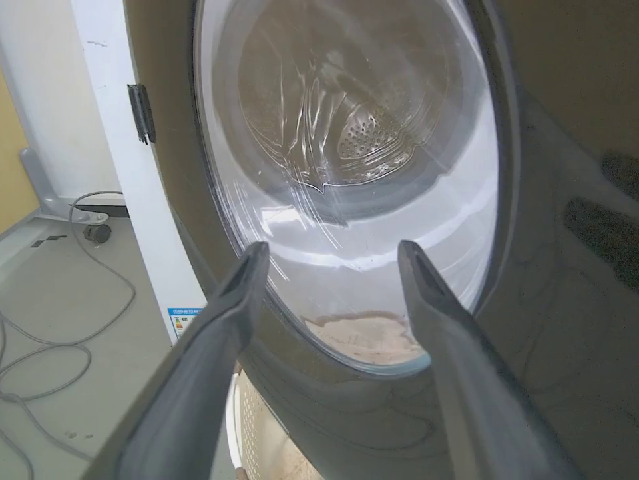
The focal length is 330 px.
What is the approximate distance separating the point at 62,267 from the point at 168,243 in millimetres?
610

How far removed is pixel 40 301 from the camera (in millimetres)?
791

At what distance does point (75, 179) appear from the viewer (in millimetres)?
1015

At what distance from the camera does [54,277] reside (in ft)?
2.83

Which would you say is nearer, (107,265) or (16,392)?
(16,392)

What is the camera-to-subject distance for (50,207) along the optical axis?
979 millimetres

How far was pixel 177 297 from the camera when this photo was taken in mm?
562

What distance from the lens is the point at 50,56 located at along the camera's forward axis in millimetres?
814

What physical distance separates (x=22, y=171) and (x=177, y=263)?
742 millimetres

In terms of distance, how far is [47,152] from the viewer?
0.96 meters

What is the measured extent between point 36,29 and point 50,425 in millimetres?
882

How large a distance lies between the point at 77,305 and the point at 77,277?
11.0 centimetres

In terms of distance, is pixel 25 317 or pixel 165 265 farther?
pixel 25 317

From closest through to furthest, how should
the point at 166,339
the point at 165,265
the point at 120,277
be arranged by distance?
the point at 165,265, the point at 166,339, the point at 120,277

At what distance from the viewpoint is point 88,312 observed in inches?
30.14

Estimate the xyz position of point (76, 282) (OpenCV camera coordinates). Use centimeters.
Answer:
(-61.2, 10.6, 84.7)

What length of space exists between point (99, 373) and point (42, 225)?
641 millimetres

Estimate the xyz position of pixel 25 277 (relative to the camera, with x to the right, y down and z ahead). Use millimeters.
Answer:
(-756, 97, 861)

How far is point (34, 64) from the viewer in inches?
32.37

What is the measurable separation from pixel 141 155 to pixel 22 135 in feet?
2.54

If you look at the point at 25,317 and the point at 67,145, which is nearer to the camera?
the point at 25,317

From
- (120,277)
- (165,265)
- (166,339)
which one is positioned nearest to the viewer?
(165,265)

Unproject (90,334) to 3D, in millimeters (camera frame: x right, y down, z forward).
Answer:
(-486, 200, 716)
